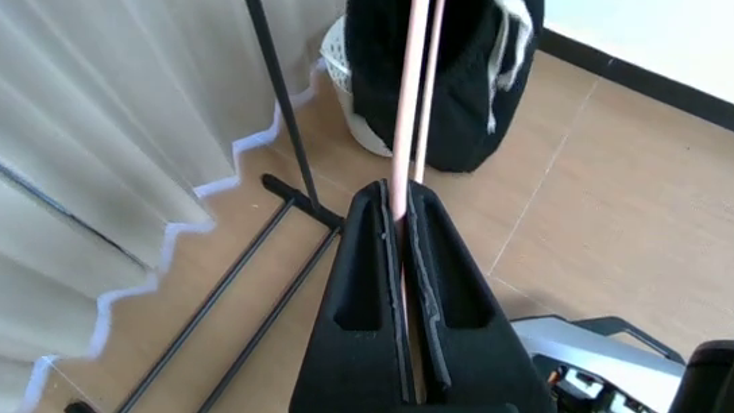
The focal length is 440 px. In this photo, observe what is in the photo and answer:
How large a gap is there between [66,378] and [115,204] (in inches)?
20.04

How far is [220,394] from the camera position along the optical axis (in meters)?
1.056

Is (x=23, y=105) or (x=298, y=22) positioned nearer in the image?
(x=23, y=105)

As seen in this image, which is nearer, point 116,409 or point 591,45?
point 116,409

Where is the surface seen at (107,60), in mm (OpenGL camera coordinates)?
(-474, 268, -793)

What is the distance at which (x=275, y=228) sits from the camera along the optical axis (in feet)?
4.193

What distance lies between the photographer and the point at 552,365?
0.847 metres

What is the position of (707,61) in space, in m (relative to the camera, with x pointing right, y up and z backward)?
(0.984, 0.419, -1.268)

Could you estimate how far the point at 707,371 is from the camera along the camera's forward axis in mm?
363

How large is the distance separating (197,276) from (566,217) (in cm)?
105.8

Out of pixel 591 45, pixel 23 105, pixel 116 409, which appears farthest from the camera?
pixel 591 45

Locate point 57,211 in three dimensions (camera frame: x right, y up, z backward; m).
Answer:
(-0.617, -0.009, -0.859)

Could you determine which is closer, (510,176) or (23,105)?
(23,105)

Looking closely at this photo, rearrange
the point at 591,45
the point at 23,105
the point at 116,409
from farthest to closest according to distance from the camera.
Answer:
the point at 591,45
the point at 116,409
the point at 23,105

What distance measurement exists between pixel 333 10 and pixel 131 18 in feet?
2.333

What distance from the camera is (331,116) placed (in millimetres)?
1471

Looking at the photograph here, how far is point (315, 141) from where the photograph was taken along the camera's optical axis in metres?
1.422

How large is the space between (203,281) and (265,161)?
0.416 m

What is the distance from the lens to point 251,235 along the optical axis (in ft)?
4.170

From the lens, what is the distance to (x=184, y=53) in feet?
3.068

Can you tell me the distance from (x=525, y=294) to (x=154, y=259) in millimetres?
1007

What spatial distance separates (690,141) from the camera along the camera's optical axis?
1350mm

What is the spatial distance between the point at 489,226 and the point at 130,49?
3.190 feet
